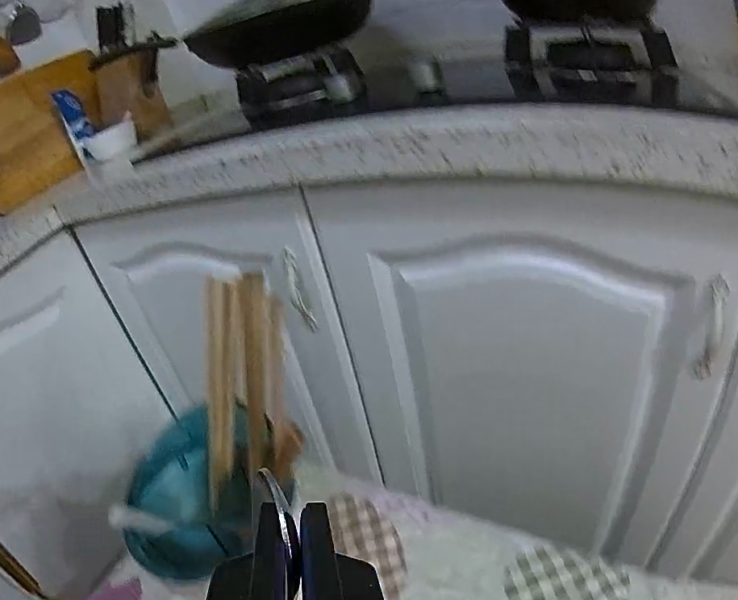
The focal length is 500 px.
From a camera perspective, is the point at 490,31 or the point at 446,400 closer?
the point at 446,400

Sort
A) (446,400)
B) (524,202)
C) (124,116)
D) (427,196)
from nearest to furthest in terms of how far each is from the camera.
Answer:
(524,202), (427,196), (446,400), (124,116)

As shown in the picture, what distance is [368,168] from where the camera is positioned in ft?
1.423

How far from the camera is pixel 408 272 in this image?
1.684 feet

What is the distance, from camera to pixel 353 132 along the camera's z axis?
0.430 metres

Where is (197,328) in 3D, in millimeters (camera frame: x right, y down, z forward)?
(-258, 40, 719)

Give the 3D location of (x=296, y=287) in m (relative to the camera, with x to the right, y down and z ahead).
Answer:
(-0.083, -0.015, 0.575)

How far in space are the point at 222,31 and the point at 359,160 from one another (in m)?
0.378

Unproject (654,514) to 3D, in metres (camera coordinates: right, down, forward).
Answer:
(0.388, 0.252, 0.530)

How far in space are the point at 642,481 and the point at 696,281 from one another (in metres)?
0.275

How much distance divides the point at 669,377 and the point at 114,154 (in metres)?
0.990

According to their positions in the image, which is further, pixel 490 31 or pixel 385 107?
pixel 490 31

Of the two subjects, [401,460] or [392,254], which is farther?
[401,460]

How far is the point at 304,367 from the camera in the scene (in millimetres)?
666

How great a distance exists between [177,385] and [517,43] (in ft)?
2.598

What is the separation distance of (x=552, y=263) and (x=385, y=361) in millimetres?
244

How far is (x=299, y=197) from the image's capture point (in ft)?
1.675

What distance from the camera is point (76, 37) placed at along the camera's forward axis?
937 millimetres

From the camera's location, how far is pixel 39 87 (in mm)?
844

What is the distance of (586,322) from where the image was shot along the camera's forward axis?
1.480ft

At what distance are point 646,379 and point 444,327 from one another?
0.224 m

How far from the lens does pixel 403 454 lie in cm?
68.0

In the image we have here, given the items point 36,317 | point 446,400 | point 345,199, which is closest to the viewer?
point 345,199
